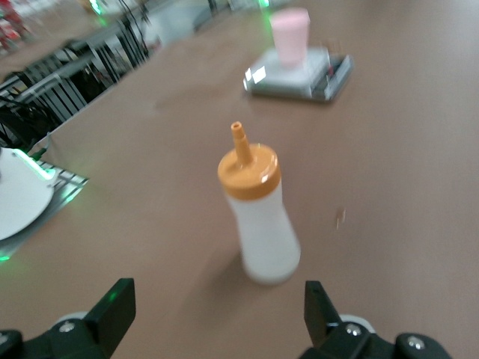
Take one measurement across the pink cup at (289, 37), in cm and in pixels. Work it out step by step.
Actual size ≈ 6.7 cm
Endpoints: (274, 40), (308, 34)
Size in pixels = √((308 − 274)² + (40 − 34)²) = 35 px
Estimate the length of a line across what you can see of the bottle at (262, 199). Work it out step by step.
Actual size ≈ 4.7 cm
Endpoints: (231, 208), (282, 195)
Size in pixels = √((282 − 231)² + (208 − 195)²) = 53 px
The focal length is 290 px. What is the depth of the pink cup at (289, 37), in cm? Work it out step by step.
Depth = focal length × actual size ÷ size in pixels = 290 × 6.7 ÷ 35 = 55.5 cm
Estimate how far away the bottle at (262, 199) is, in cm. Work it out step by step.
Depth = focal length × actual size ÷ size in pixels = 290 × 4.7 ÷ 53 = 25.7 cm
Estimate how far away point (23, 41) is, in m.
1.420
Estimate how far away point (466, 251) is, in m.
0.315
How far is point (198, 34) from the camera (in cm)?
96.8
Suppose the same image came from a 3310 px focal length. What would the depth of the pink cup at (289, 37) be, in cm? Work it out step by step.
Depth = focal length × actual size ÷ size in pixels = 3310 × 6.7 ÷ 35 = 633.6 cm
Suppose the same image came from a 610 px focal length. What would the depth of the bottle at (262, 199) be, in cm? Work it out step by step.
Depth = focal length × actual size ÷ size in pixels = 610 × 4.7 ÷ 53 = 54.1 cm
